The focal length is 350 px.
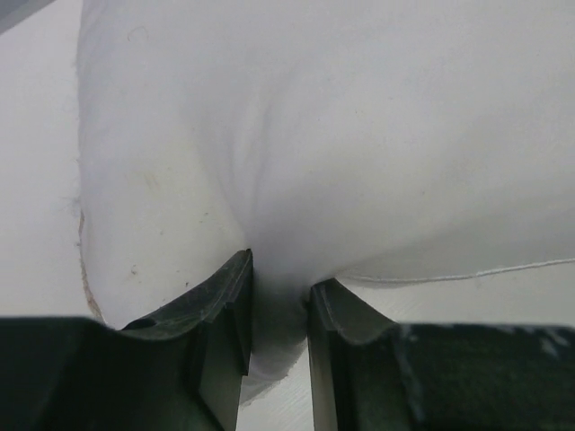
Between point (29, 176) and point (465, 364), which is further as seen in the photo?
point (29, 176)

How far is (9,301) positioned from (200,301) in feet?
1.16

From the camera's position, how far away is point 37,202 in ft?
1.13

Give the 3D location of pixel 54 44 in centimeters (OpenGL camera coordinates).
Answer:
(-24.6, 18.1, -36.1)

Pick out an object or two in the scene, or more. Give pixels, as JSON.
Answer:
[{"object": "pillow", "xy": [359, 135]}]

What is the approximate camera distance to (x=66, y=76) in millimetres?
360

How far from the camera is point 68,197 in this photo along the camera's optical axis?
0.35 meters

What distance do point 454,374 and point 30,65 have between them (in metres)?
0.46

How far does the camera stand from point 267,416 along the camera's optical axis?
32.2 centimetres

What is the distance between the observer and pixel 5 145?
0.35 m

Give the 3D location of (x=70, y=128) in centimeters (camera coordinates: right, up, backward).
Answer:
(-22.5, 9.2, -35.4)

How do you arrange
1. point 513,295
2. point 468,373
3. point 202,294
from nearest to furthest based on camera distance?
point 468,373 → point 202,294 → point 513,295

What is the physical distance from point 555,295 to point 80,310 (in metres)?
0.44

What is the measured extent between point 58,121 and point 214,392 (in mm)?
377

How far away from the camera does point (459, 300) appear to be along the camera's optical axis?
1.006 ft

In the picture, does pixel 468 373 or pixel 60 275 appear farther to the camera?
pixel 60 275

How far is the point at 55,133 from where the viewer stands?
352 millimetres

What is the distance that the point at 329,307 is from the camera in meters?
0.09
